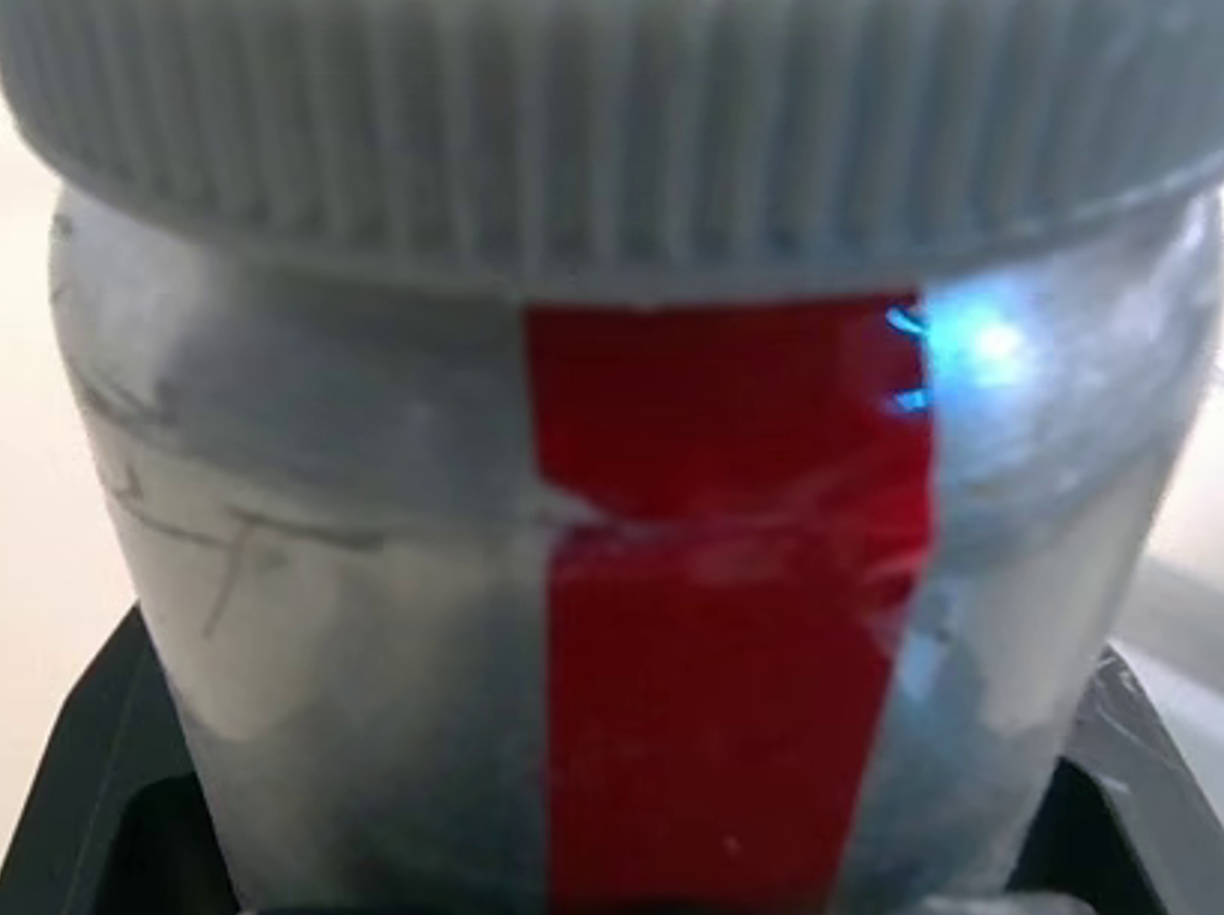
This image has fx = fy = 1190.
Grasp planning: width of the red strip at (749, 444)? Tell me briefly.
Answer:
1.7 cm, roughly.
